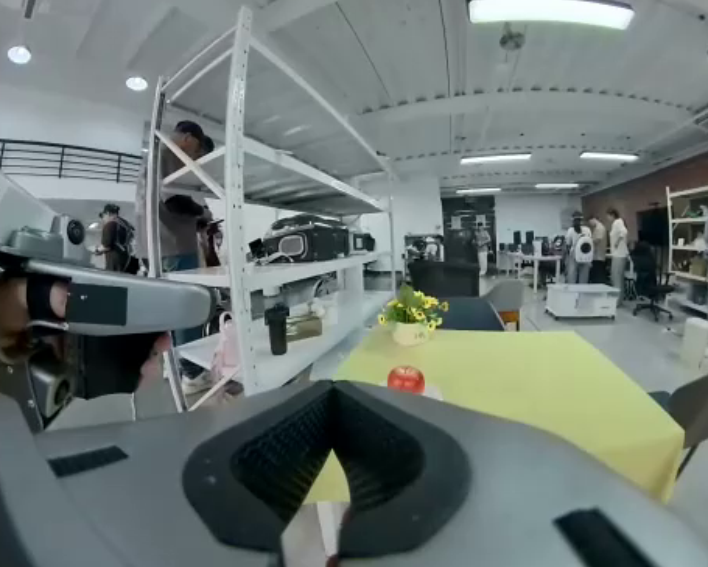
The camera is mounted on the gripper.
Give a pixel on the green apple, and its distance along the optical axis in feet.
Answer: I can't spot any green apple.
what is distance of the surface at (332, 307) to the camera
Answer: 6.1 ft.
